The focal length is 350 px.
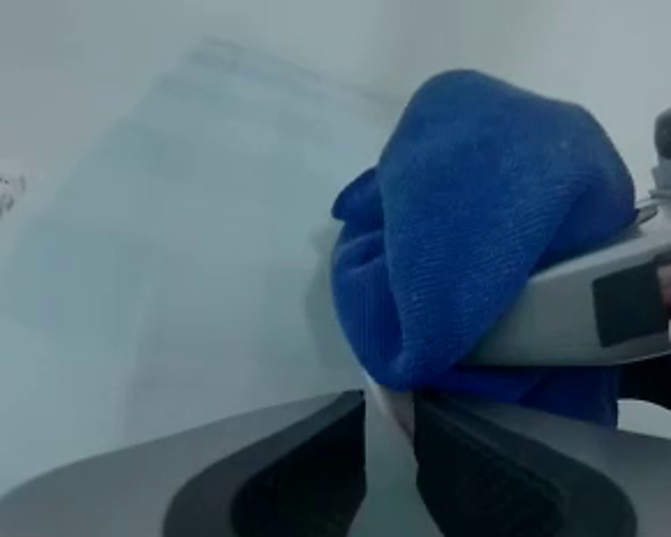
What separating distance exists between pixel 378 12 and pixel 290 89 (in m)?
0.165

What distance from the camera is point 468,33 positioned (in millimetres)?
406

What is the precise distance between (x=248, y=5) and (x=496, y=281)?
0.477 meters

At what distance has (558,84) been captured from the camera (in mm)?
461

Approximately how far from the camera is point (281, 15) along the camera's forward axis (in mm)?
386

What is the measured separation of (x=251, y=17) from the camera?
38.5 cm

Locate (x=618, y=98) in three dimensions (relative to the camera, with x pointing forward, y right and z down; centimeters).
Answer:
(47.7, 53.1, -31.2)

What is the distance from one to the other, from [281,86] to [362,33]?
14.5cm

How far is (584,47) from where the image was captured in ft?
1.351

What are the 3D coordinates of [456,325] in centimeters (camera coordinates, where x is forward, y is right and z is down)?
(7.7, 2.8, 1.4)

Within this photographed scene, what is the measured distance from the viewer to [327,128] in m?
0.361

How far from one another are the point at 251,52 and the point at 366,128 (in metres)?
0.198

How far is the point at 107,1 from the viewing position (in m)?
0.349

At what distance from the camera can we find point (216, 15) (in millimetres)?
380

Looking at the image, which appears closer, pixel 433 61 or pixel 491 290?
pixel 491 290

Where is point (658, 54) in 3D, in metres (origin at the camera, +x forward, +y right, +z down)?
(0.406, 0.595, -0.387)

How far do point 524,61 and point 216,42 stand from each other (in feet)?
1.514

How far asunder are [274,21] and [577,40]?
47.7 cm

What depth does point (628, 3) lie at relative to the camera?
0.348 meters
